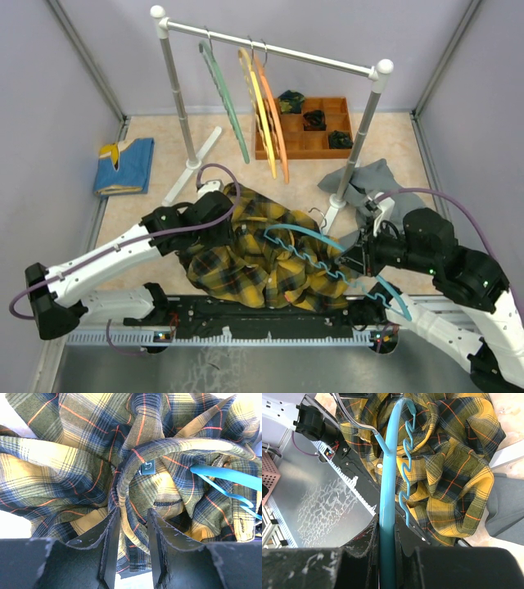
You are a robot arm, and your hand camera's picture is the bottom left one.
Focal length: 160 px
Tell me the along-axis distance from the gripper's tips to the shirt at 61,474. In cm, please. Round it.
5
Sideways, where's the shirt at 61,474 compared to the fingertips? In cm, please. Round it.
9 to the left
